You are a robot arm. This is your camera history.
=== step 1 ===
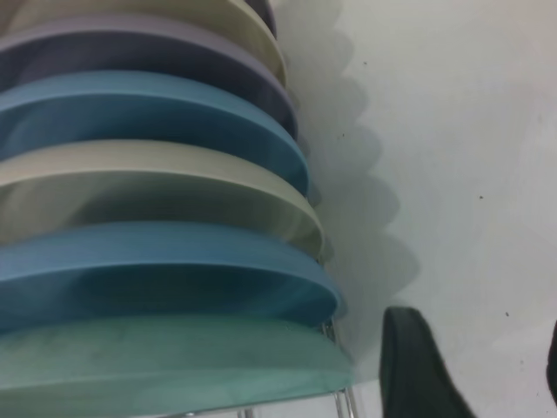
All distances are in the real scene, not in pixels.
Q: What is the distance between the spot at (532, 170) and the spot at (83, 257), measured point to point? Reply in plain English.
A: It comes to 21.1 centimeters.
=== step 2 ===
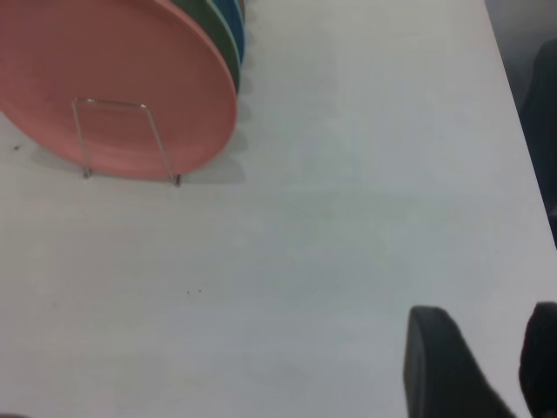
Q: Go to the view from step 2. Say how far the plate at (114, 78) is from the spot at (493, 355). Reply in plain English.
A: My estimate is 38.6 centimeters.
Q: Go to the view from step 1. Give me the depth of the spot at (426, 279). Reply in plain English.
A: Roughly 29.0 centimeters from the viewpoint.
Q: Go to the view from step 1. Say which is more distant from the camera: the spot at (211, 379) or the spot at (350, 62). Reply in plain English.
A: The spot at (350, 62), it's more distant.
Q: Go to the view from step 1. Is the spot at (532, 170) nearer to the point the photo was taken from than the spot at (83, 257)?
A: No
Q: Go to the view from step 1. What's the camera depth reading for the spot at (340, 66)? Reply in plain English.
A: Roughly 35.6 centimeters from the viewpoint.
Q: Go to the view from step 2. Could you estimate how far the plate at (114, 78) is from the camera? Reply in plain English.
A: About 43.5 centimeters from the camera.
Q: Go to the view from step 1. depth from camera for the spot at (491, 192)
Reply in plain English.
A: 27.4 centimeters from the camera.
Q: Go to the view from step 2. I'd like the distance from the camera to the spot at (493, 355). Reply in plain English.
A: Somewhere near 44.2 centimeters.
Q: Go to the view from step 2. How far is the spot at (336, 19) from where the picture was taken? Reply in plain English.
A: Estimated at 64.3 centimeters.
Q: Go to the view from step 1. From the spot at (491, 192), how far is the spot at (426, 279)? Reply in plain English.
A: Best guess: 5.8 centimeters.
